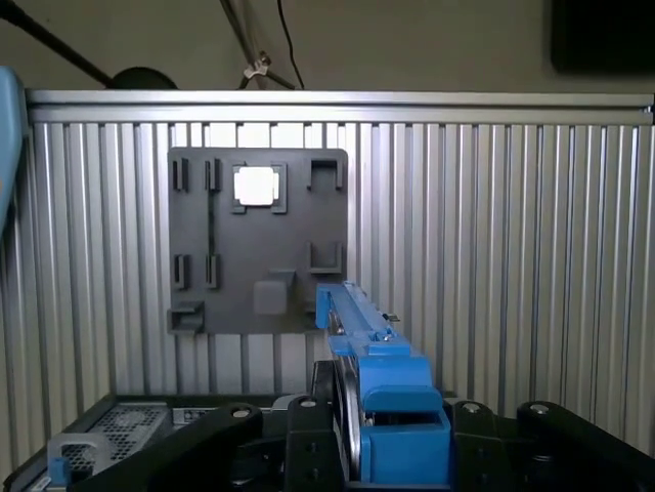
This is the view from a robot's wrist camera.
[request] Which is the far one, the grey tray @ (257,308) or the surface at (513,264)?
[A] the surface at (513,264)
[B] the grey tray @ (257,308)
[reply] [A]
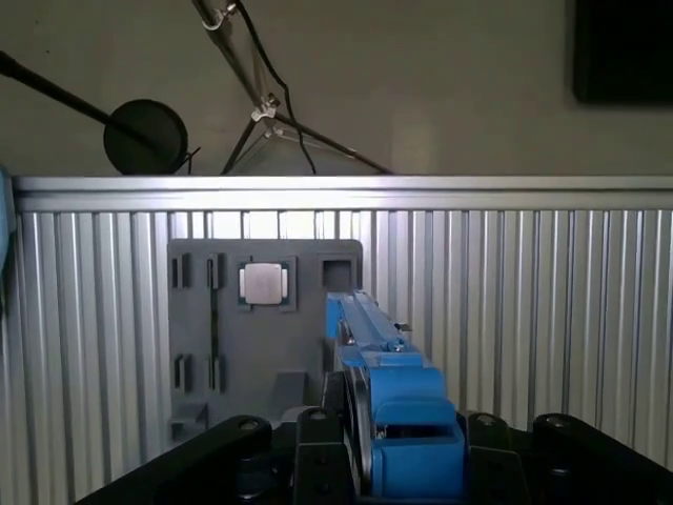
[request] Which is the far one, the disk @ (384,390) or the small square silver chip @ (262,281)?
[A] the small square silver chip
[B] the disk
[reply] [A]
